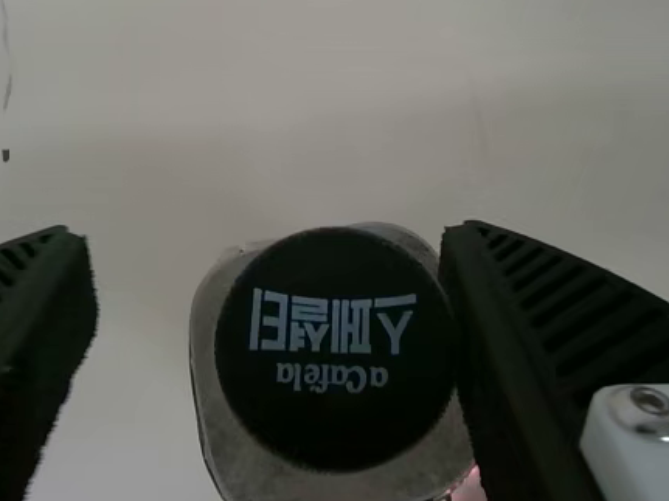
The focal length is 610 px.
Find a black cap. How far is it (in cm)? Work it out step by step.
Position in the image: (336, 334)
Endpoints: (281, 240), (389, 456)
Size in the image = √((389 − 281)² + (456 − 240)²) = 241 px
Actual size ≈ 3.7 cm
Distance from the camera = focal length × actual size / size in the image = 610 × 3.7 / 241 = 9.4 cm
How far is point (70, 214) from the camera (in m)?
0.28
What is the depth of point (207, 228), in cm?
27.5
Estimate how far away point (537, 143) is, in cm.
28.3
